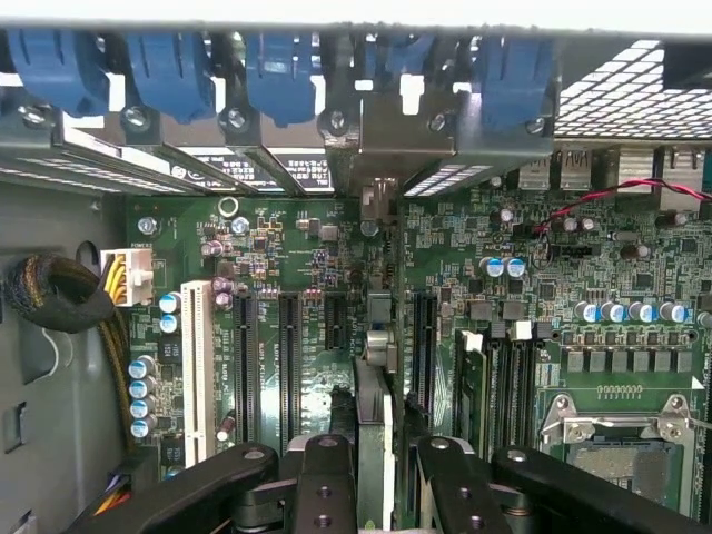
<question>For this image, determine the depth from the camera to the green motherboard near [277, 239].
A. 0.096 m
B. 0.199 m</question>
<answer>B</answer>
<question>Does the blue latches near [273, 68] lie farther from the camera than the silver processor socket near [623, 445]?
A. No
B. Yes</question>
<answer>A</answer>
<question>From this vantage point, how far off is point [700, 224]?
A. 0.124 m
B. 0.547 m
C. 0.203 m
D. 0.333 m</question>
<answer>C</answer>
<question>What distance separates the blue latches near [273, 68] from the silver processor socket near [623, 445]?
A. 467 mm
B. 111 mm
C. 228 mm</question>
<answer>C</answer>
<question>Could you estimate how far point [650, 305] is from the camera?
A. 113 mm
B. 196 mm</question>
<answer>B</answer>
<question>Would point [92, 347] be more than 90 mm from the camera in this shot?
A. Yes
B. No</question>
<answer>A</answer>
